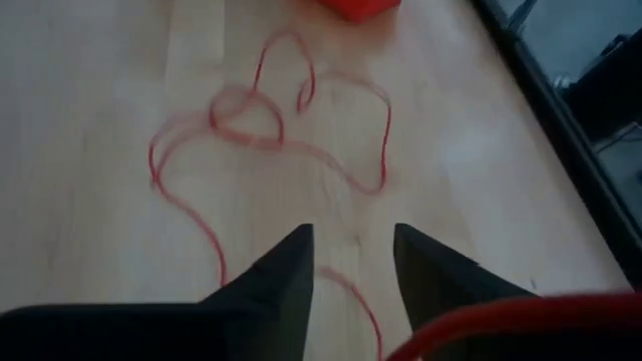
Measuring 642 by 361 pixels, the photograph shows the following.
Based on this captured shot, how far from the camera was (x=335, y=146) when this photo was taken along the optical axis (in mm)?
250

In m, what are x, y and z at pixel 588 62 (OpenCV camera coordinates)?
(1.645, -0.743, 2.002)

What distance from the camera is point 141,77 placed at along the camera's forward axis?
0.787 ft

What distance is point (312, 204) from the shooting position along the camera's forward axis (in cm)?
22.2

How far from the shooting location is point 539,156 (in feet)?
0.982

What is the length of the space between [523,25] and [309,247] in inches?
15.93

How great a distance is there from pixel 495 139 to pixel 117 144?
30.3 centimetres

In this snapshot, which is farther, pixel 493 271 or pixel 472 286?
pixel 493 271

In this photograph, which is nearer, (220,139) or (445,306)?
(445,306)

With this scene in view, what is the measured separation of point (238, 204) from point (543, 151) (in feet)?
0.925

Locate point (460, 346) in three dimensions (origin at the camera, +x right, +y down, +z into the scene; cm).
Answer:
(2.7, 3.2, 6.3)

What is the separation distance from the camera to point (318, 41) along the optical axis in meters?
0.307

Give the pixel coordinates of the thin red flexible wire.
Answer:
(267, 130)

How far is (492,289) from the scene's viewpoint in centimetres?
6.2

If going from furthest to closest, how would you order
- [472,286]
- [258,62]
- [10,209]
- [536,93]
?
1. [536,93]
2. [258,62]
3. [10,209]
4. [472,286]

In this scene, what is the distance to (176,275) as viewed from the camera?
0.180 meters

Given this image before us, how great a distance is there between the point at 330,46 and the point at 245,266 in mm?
219

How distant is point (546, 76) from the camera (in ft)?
1.090
